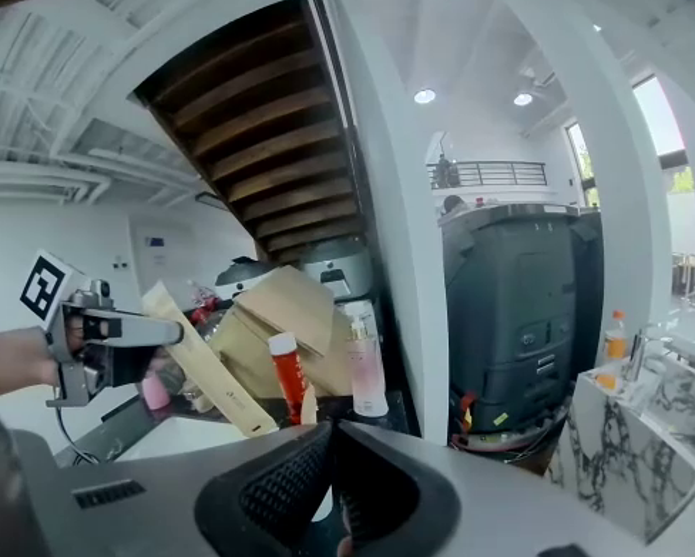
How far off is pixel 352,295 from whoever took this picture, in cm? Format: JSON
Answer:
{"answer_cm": 150.1}
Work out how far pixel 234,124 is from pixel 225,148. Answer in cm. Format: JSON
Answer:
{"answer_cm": 22.7}
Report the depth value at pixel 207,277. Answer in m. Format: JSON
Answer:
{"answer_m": 3.040}
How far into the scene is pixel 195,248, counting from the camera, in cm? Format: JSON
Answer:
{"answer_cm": 290.8}
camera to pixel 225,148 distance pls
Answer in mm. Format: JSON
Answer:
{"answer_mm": 1556}
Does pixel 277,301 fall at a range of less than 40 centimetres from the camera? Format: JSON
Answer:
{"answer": false}
